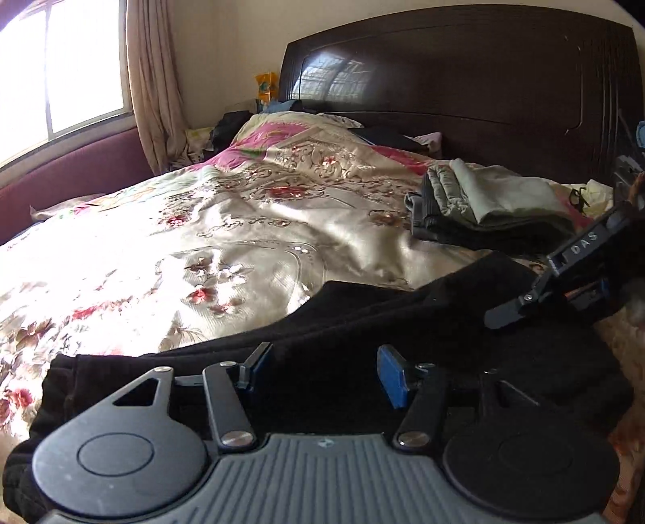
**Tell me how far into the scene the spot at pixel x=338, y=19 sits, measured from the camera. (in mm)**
That's 936 millimetres.

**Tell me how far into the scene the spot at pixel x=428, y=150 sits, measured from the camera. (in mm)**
That's 758 millimetres.

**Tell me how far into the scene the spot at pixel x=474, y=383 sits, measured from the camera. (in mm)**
That's 83 millimetres.

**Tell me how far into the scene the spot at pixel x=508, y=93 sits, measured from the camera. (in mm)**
That's 569 millimetres.

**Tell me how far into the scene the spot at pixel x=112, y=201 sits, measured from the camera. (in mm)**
That's 792 millimetres.

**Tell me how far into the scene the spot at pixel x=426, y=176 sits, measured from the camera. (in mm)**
That's 490 millimetres.

